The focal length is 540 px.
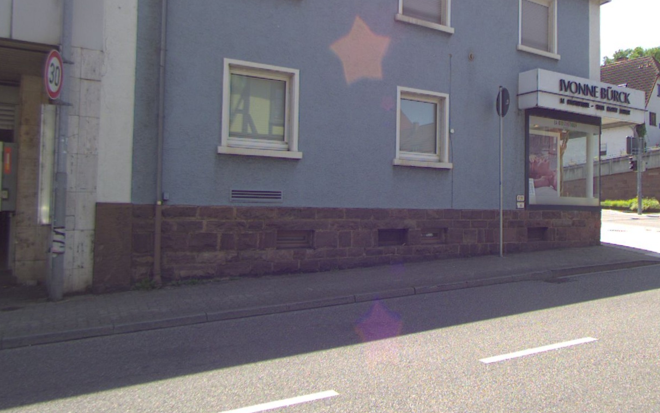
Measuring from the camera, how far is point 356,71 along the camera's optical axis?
32.3 ft

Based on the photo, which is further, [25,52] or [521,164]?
[521,164]

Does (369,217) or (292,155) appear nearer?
(292,155)

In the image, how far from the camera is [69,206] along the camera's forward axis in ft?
25.6

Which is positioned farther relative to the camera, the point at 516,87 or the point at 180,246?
the point at 516,87

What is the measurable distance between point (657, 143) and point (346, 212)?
3808 centimetres

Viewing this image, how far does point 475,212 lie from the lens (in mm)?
11172

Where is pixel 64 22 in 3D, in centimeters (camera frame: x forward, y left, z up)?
(761, 355, 239)

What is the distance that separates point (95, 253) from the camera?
7.90 m

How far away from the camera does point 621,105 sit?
12.6 m

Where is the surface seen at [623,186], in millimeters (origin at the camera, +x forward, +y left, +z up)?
(40938, -23664, 1489)

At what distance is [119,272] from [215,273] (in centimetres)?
136

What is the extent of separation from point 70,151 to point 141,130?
953 mm

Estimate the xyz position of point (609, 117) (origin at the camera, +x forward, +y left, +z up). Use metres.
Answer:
(13.58, -7.47, 2.29)

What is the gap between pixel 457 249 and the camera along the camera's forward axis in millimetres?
10961

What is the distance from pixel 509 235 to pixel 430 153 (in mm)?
2659

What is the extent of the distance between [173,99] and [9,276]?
11.7 ft

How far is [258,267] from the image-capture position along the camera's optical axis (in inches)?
356

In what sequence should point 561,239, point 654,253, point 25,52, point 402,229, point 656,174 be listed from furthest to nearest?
point 656,174
point 561,239
point 654,253
point 402,229
point 25,52

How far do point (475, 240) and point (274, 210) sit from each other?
449cm

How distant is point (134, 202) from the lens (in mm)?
8173

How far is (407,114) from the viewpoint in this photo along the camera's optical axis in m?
10.7

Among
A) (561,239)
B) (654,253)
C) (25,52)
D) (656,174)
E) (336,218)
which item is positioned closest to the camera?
(25,52)
